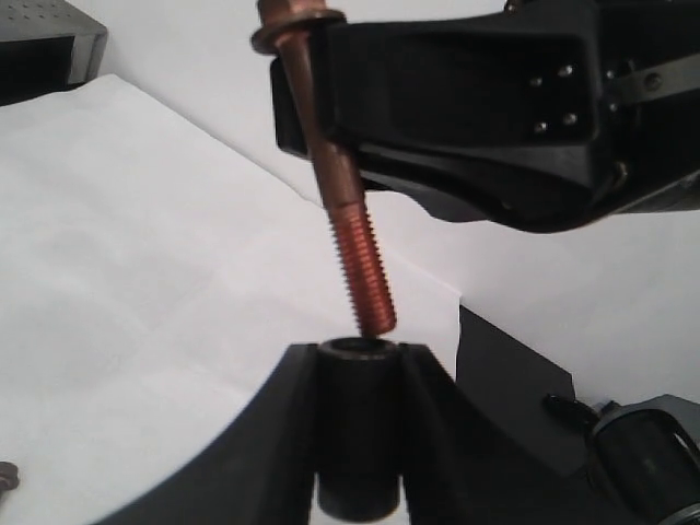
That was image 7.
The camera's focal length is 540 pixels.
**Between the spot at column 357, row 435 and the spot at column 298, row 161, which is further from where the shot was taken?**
The spot at column 298, row 161, I'd say.

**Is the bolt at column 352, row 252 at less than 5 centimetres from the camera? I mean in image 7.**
no

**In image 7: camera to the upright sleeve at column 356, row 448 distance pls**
I'd estimate 10.2 centimetres.

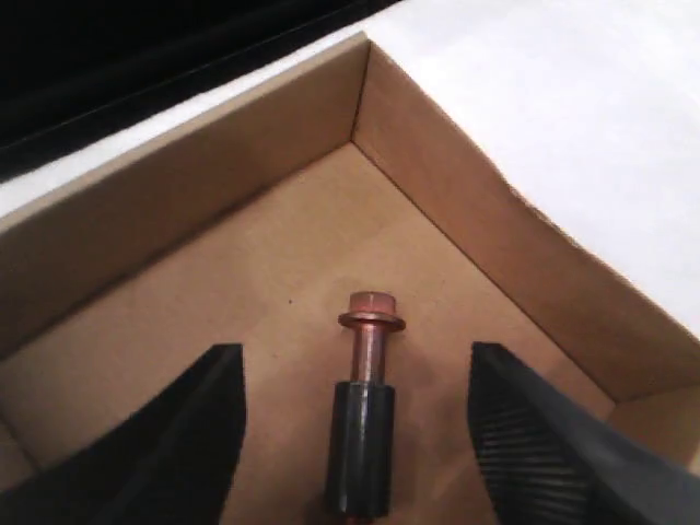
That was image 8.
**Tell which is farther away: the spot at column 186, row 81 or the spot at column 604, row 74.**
It's the spot at column 604, row 74.

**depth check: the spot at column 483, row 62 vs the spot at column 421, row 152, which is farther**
It's the spot at column 483, row 62.

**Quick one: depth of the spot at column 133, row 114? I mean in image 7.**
Estimated at 66.9 centimetres.

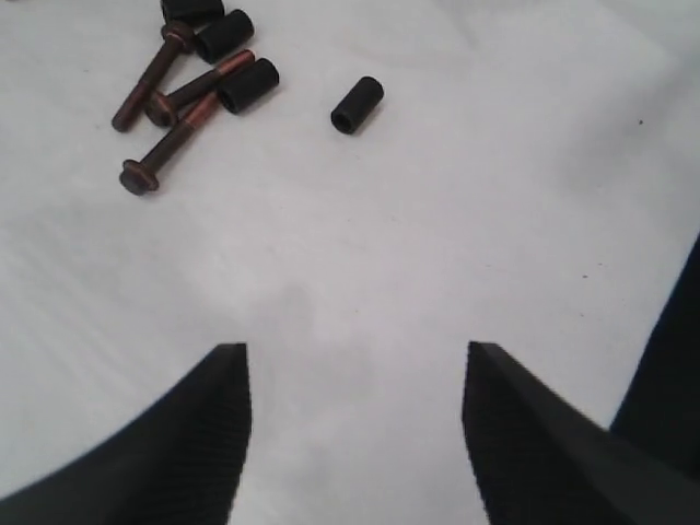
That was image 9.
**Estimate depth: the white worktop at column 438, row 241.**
The white worktop at column 438, row 241 sits about 29.3 centimetres away.

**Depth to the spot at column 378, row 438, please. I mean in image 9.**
Estimated at 24.7 centimetres.

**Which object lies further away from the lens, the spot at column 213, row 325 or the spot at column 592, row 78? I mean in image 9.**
The spot at column 592, row 78 sits farther back.

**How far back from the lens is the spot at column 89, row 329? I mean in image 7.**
Around 41.1 centimetres.

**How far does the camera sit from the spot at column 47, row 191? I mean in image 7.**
Its depth is about 49.7 centimetres.

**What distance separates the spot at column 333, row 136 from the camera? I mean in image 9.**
It's roughly 30.7 centimetres from the lens.

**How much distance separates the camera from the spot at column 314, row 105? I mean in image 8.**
About 17.2 centimetres from the camera.

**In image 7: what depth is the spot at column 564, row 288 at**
Looks like 67.9 centimetres.

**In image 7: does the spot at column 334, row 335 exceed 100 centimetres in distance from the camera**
no

